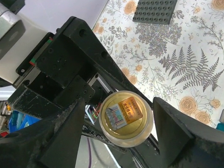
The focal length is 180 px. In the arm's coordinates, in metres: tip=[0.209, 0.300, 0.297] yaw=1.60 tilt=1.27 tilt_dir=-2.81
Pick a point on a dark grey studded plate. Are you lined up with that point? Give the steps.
Dark grey studded plate: at (159, 0)
Where the gripper would land if lowered vertically: (118, 101)
Error right in the image ~ -0.113 m (as if seen from straight overhead; perspective puts the point's pixel right of the landing spot)
Error up in the image ~ 0.321 m
Image right, in the arm's axes = (cos(yaw), sin(yaw)) = (cos(1.60), sin(1.60)) = (-0.029, 1.000)
Image up, in the arm's axes = (-sin(yaw), cos(yaw)) = (-1.000, -0.029)
Move = error right * image right + error up * image up = -0.113 * (-0.029, 1.000) + 0.321 * (-1.000, -0.029) = (-0.318, -0.122) m
New position = tip + move = (0.209, 0.300) + (-0.318, -0.122) = (-0.109, 0.178) m
Length of the move = sqrt((-0.318)**2 + (-0.122)**2) = 0.341 m
Lined up (within 0.02 m)? 0.341 >= 0.02, so no
